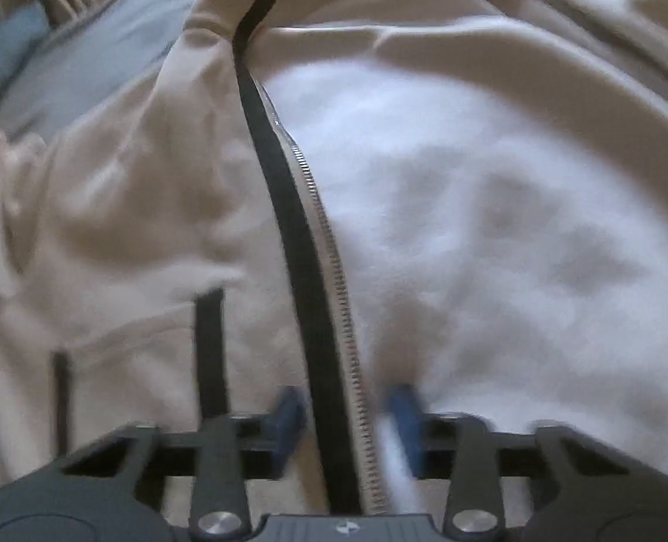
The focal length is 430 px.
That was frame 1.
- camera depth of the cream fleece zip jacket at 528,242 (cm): 17
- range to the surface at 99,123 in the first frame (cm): 32
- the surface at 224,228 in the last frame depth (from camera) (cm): 23
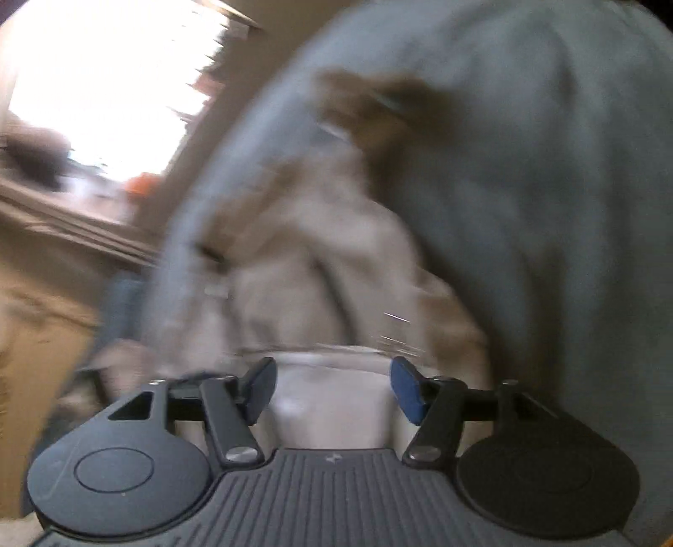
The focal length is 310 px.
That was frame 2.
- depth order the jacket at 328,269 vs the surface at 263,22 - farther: surface at 263,22
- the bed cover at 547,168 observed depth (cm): 18
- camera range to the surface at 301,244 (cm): 36
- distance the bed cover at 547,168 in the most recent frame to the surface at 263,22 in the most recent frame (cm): 160
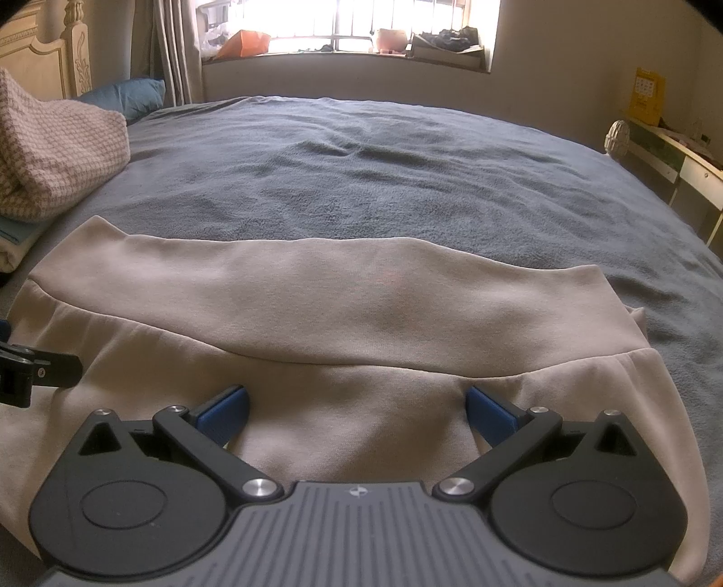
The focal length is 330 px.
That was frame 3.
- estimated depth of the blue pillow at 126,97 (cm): 70
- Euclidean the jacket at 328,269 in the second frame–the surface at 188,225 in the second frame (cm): 78
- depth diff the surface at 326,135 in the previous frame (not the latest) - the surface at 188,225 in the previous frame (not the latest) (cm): -48
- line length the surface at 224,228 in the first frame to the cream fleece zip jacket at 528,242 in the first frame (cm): 15
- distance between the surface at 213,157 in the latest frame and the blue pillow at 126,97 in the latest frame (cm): 73
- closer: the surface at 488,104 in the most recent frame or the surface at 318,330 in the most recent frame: surface at 318,330 in the most recent frame
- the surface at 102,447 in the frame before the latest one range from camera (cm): 5
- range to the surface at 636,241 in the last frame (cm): 32
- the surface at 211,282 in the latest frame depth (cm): 18
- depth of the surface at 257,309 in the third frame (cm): 16
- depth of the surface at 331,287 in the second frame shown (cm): 30
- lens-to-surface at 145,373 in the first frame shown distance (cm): 21
